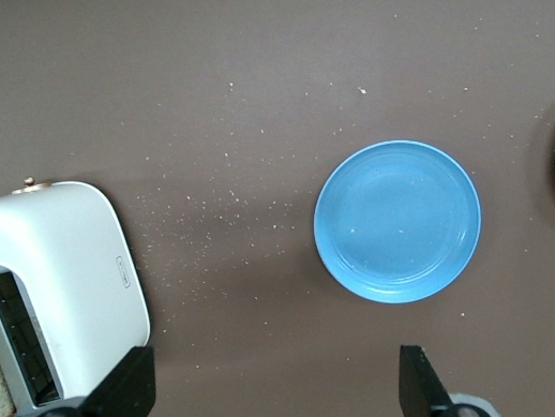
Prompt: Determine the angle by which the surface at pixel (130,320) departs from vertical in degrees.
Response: 1

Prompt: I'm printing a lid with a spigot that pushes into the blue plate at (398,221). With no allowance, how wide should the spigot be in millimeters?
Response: 186

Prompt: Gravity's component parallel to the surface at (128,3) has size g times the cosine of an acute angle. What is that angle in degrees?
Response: 90

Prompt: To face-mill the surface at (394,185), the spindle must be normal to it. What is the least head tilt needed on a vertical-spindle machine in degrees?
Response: 3

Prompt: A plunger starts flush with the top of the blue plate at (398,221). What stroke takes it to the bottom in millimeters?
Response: 17

